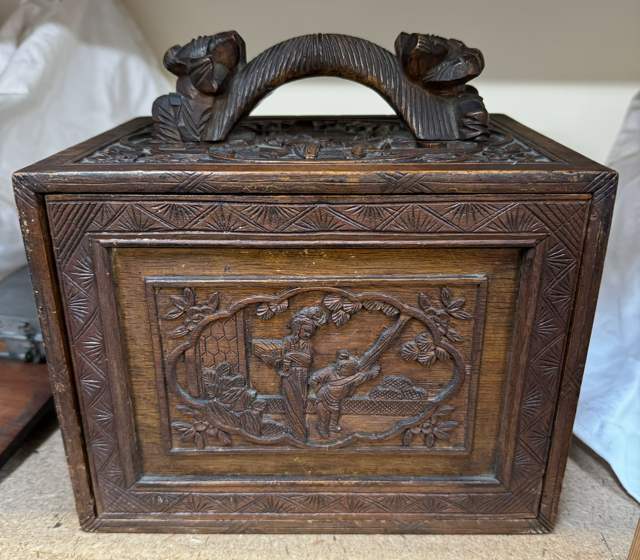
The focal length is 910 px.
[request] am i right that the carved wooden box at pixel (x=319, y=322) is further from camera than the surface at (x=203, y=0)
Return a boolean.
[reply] false
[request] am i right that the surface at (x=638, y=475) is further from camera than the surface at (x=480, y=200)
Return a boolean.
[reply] true
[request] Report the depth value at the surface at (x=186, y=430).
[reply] about 41.6 centimetres
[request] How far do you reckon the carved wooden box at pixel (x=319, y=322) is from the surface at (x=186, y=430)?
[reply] about 8.2 centimetres
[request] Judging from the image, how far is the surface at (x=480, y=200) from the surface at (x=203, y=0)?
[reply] about 25.8 centimetres
